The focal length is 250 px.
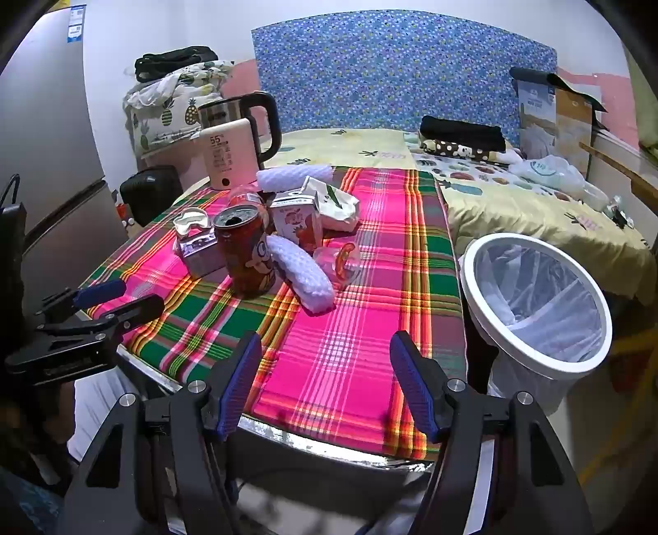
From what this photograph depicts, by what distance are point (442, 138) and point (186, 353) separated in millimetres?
1236

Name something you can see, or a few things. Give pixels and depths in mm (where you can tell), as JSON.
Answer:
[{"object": "bed", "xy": [535, 198]}, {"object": "clear wrapper", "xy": [341, 259]}, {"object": "clear liner", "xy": [535, 296]}, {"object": "juice carton", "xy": [298, 216], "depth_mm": 284}, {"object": "fridge", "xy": [45, 144]}, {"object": "red can", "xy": [247, 251], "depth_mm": 236}]

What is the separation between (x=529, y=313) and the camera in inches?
12.98

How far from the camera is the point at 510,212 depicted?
1.754ft

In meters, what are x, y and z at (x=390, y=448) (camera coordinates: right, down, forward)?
(0.045, 0.116, 0.134)

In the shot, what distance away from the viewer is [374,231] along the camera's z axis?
1.123ft

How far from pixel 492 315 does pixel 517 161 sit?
3.589 ft

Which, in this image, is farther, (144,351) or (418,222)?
(418,222)

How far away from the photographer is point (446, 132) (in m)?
0.945

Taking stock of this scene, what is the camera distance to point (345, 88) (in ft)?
3.988

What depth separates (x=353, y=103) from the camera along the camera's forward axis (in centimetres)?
126.7

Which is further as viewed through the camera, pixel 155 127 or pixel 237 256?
pixel 155 127

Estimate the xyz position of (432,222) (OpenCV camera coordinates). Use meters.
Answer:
(0.167, -0.076, 0.353)

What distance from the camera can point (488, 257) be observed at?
311mm

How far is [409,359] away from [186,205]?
0.569m

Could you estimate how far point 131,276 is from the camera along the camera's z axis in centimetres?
31.4

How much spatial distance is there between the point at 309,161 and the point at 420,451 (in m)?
0.971

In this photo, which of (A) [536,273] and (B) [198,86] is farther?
(B) [198,86]
